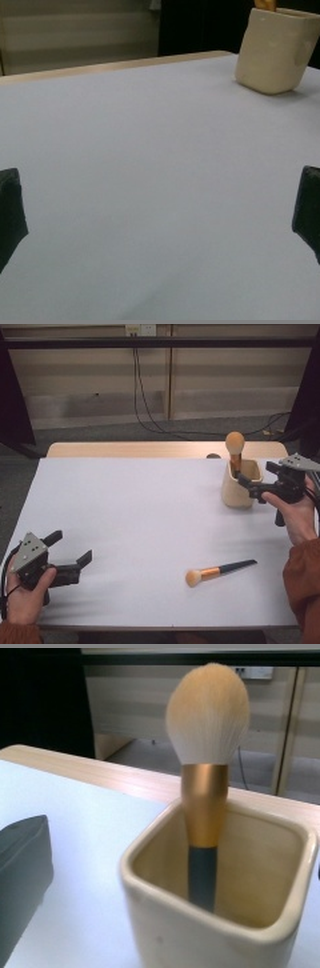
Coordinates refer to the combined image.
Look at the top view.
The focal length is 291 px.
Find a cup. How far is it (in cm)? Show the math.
Location: (279, 51)
Edge pixels: (243, 38), (309, 59)
Apparent size = sqrt((309 - 243)^2 + (59 - 38)^2) = 69 px
True size ≈ 10.0 cm
Distance from the camera = focal length * true size / apparent size = 291 * 10.0 / 69 = 42.2 cm
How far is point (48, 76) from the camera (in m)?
0.486
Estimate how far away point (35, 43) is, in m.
1.453
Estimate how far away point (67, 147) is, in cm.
27.6
